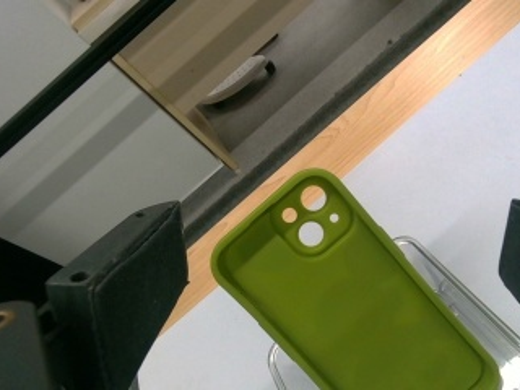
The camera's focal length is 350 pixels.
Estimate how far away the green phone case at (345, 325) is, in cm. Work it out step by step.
Actual span ≈ 7.4 cm
Endpoints: (301, 365), (411, 267)
Span in pixels = sqrt((411 - 301)^2 + (365 - 267)^2) = 147 px
Depth = focal length * actual span / span in pixels = 350 * 7.4 / 147 = 17.6 cm
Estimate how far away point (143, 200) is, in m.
1.359
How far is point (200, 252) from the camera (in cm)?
39.8
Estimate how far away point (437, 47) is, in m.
0.391
